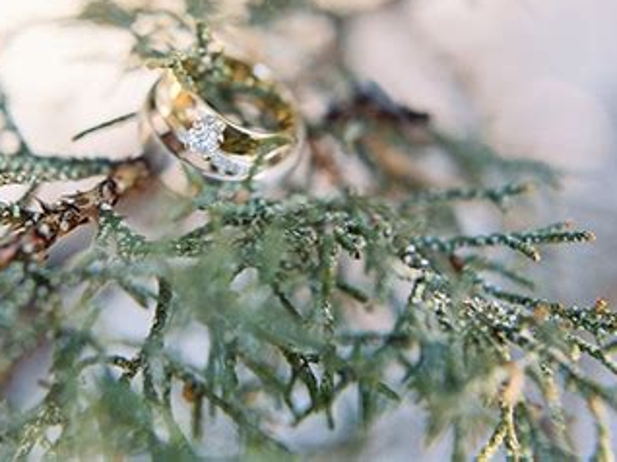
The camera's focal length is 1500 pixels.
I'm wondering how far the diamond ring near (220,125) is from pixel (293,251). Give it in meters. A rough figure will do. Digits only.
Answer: 0.03
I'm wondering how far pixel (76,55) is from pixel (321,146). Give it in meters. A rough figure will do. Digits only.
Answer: 0.05
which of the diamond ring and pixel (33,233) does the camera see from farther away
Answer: diamond ring
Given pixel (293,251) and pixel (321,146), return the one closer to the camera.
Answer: pixel (293,251)
